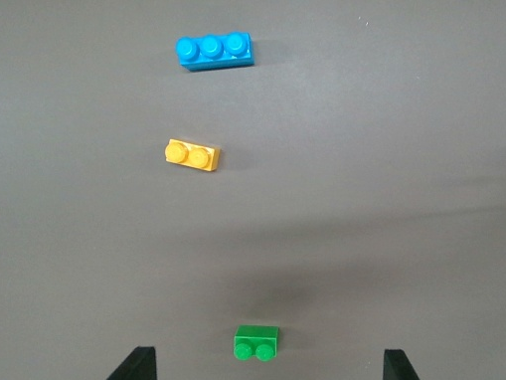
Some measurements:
> If a horizontal line swept up the image from its bottom edge, which would it touch first, the small orange-yellow plastic two-stud block seen at 197,156 or the green brick seen at 256,341?
The green brick
> Reading the picture upward from its lower edge, which comes last, the green brick seen at 256,341 or the small orange-yellow plastic two-stud block seen at 197,156?
The small orange-yellow plastic two-stud block
